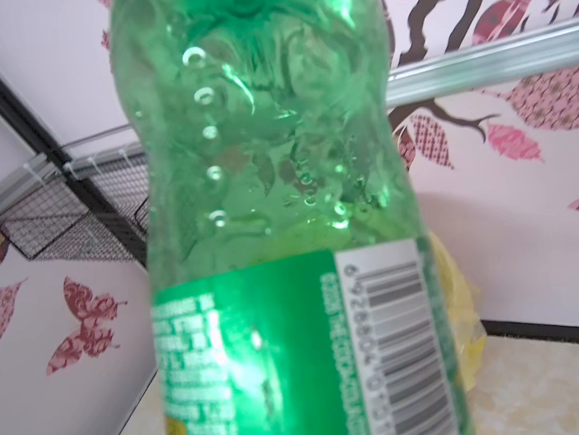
<question>Guess how far point (524,323) is from the lens. [inches]</question>
<answer>The depth is 21.0 in.</answer>
<question>For point (56,200) and point (429,158), which is farther from the camera?</question>
<answer>Point (56,200), I'd say.</answer>
<question>please estimate depth for point (523,182)
[inches]</question>
<answer>About 16.5 in from the camera.</answer>
<question>What is the depth value of point (101,296)? [inches]</question>
<answer>Roughly 30.3 in from the viewpoint.</answer>
